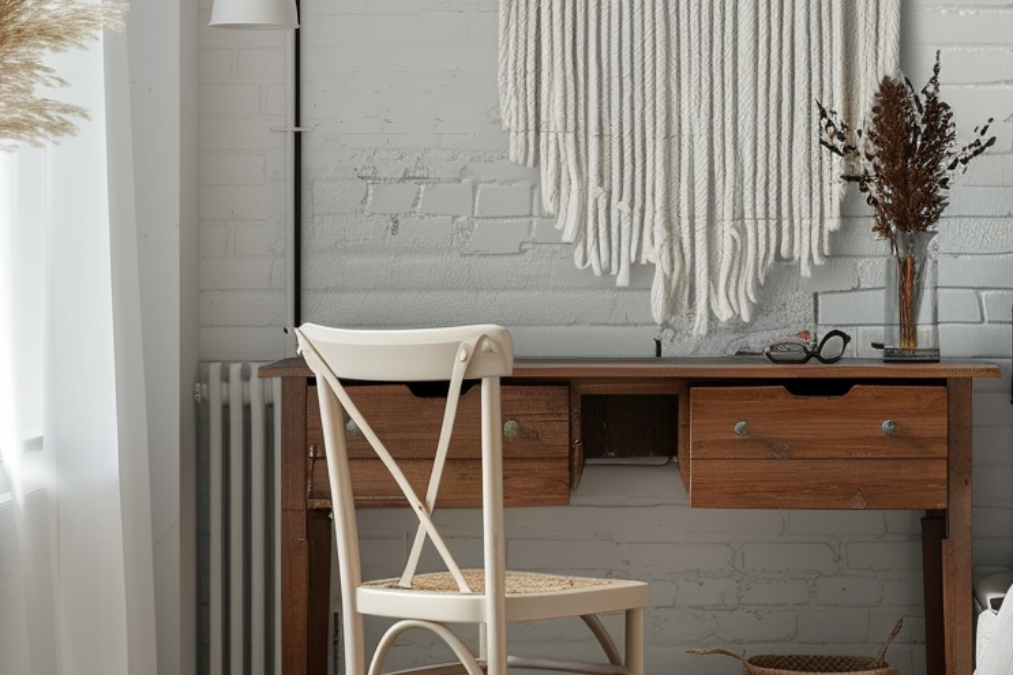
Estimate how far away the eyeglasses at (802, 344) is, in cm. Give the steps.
Endpoints: (766, 346), (849, 345)
Real size ≈ 15.2 cm
Apparent size = √((849 - 766)² + (346 - 345)²) = 83 px
Focal length ≈ 1630 px
Depth = focal length × real size / apparent size = 1630 × 15.2 / 83 = 298.5 cm
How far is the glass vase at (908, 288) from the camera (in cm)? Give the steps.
Endpoints: (911, 233), (911, 362)
Real size ≈ 24.7 cm
Apparent size = 362 - 233 = 129 px
Depth = focal length × real size / apparent size = 1630 × 24.7 / 129 = 312.1 cm
